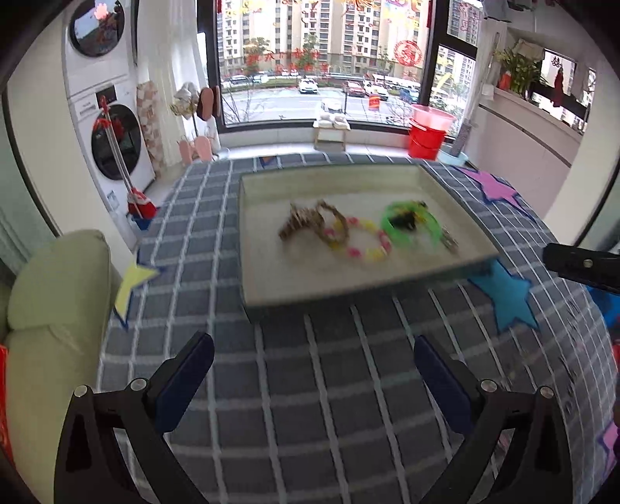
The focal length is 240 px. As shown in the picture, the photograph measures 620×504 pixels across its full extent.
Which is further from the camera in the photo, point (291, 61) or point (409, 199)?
point (291, 61)

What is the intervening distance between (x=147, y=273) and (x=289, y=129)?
1.85 m

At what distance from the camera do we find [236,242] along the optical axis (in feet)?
0.77

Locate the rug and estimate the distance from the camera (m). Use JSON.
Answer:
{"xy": [310, 387], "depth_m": 0.146}

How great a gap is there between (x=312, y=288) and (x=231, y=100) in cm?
199.1

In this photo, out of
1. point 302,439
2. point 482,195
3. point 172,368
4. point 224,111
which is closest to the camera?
point 172,368

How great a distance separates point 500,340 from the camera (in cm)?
16.2

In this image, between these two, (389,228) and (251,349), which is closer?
(251,349)

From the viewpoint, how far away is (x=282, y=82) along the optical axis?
1456 millimetres

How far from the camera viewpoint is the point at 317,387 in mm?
147

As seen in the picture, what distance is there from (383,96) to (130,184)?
1.91 m

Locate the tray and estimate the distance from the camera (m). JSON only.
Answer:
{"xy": [271, 287], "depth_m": 0.197}

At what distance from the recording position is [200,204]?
0.28m

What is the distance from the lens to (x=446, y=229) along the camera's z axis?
25.7cm

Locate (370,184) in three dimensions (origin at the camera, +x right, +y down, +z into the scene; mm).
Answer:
(79, -110, 307)

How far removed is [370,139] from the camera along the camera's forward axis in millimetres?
1781

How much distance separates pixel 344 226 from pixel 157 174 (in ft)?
5.98

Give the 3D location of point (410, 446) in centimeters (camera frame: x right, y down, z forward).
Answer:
(6.5, 12.0, 11.5)

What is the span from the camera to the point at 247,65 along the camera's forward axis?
130.1cm
